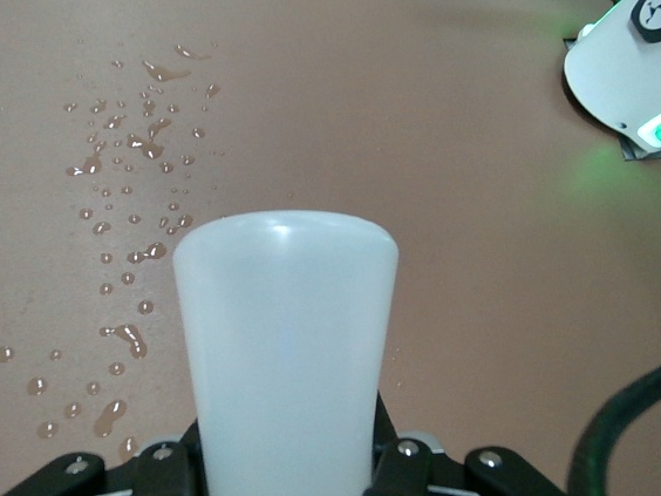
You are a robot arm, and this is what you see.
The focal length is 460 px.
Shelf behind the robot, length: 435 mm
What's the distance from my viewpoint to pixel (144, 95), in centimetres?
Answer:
40
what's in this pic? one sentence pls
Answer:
A pale, translucent cup-shaped object, closed end up, is between black gripper parts above a brown surface with scattered water droplets.
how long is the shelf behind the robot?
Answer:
435 mm
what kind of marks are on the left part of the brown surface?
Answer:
Scattered clear liquid droplets
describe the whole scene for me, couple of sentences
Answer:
A whitish, tapered cup-like object stands in the lower middle, with black gripper parts bolted together on both sides of it. The brown surface behind has droplets on the left, and a white device with a green light sits in the top right corner. A dark curved cable or hose comes in at the lower right.
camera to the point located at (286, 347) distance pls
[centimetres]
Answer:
11
